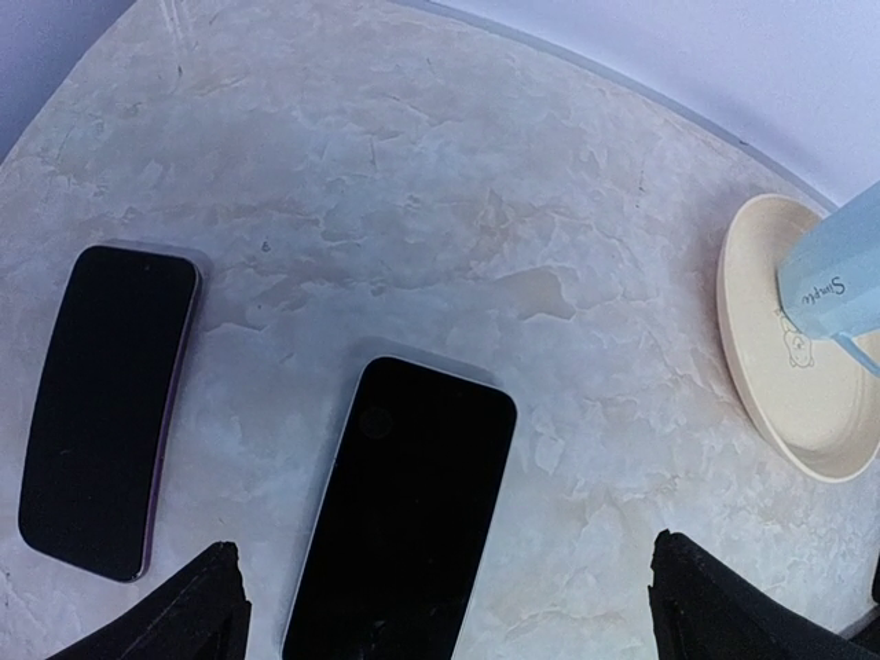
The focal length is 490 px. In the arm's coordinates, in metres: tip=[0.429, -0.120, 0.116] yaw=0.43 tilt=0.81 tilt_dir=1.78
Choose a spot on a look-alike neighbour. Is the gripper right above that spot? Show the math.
Look-alike neighbour: pixel (103, 404)
Spot straight below the gripper: (393, 534)
Offset right in the picture: about -0.128 m
Offset up in the picture: about 0.047 m
Picture right, in the arm's axes = (cos(yaw), sin(yaw)) = (cos(0.43), sin(0.43)) = (0.909, 0.417)
Picture up, in the arm's axes = (-sin(yaw), cos(yaw)) = (-0.417, 0.909)
Move = offset right * picture right + offset up * picture up = -0.128 * (0.909, 0.417) + 0.047 * (-0.417, 0.909) = (-0.136, -0.011) m
Goal = tip + move = (0.429, -0.120) + (-0.136, -0.011) = (0.293, -0.131) m
Length of the move = sqrt((-0.136)^2 + (-0.011)^2) = 0.136 m
Lined up (within 0.02 m)? 0.136 >= 0.02, so no
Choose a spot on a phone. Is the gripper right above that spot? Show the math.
Phone: pixel (406, 502)
Spot straight below the gripper: (393, 534)
Offset right in the picture: about 0.005 m
Offset up in the picture: about 0.013 m
Picture right, in the arm's axes = (cos(yaw), sin(yaw)) = (cos(0.43), sin(0.43)) = (0.909, 0.417)
Picture up, in the arm's axes = (-sin(yaw), cos(yaw)) = (-0.417, 0.909)
Move = offset right * picture right + offset up * picture up = 0.005 * (0.909, 0.417) + 0.013 * (-0.417, 0.909) = (-0.001, 0.014) m
Goal = tip + move = (0.429, -0.120) + (-0.001, 0.014) = (0.428, -0.106) m
Length of the move = sqrt((-0.001)^2 + 0.014^2) = 0.014 m
Lined up (within 0.02 m)? 0.014 < 0.02, so yes
